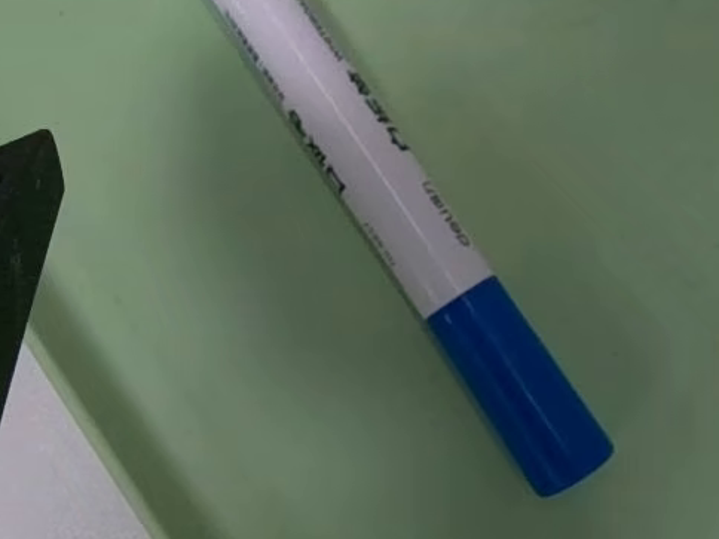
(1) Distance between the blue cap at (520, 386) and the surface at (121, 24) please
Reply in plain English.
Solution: ~11.0 centimeters
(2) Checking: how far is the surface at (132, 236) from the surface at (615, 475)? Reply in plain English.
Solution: Roughly 10.5 centimeters.
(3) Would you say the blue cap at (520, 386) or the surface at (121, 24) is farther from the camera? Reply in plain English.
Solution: The surface at (121, 24) is further.
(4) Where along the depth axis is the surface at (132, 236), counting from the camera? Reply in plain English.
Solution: Around 19.6 centimeters.
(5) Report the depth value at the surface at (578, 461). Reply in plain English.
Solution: 17.1 centimeters or so.
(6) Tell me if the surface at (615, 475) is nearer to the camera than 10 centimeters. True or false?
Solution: False
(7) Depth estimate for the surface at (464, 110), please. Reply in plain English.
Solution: About 19.0 centimeters.
